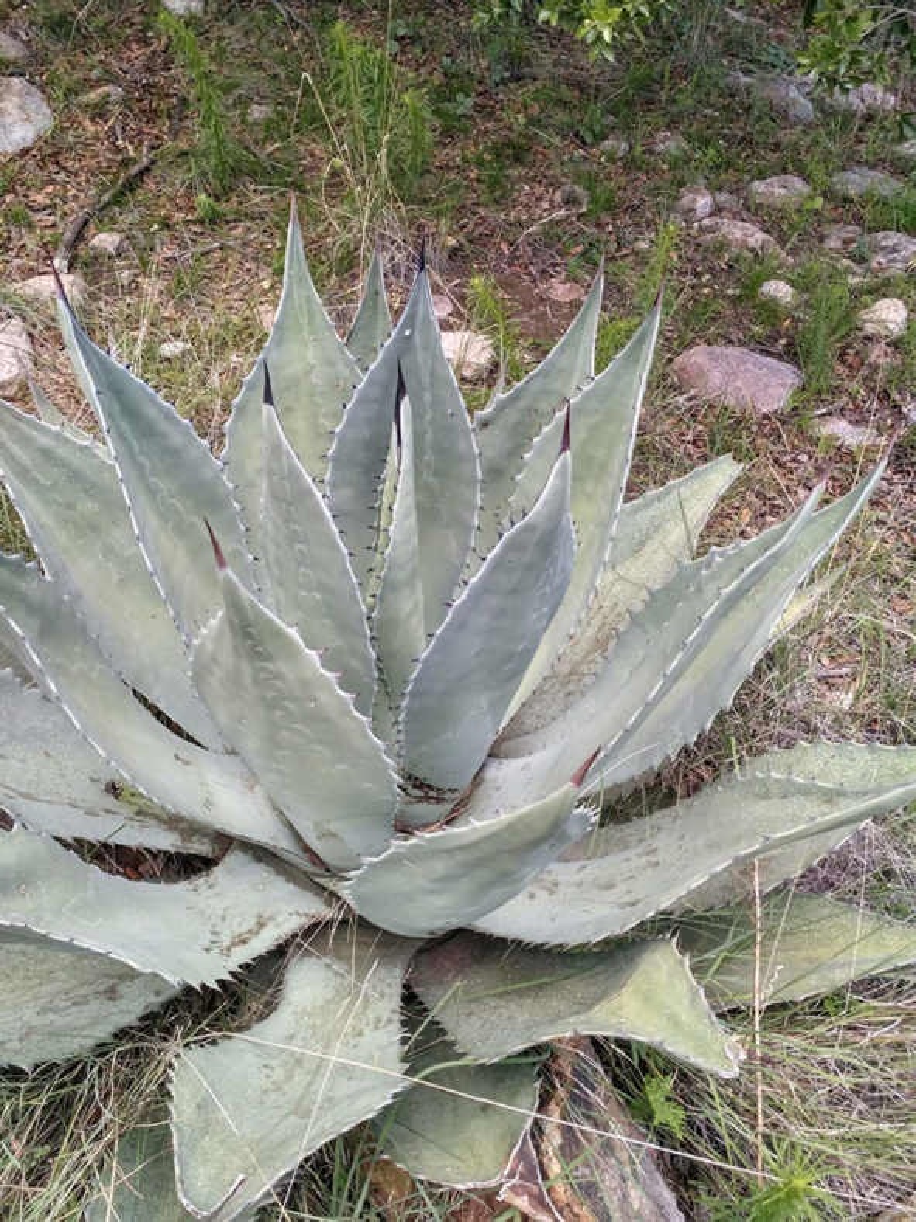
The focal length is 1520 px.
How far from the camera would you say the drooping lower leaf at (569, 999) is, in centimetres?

138.1 cm.

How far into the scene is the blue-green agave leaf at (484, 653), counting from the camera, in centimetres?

133.4 cm.

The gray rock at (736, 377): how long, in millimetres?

194 mm.

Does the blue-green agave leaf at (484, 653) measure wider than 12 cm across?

Yes.

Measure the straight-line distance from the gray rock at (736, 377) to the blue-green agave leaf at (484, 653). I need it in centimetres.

113.9 cm.

